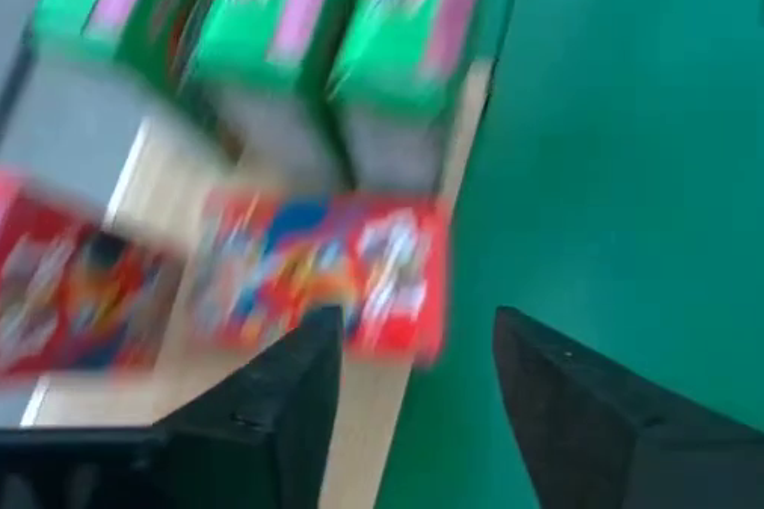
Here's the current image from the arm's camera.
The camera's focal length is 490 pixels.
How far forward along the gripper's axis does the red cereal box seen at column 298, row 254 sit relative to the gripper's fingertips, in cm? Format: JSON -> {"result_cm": 11.7}
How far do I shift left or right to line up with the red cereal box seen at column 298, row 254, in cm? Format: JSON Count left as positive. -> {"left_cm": 4.6}
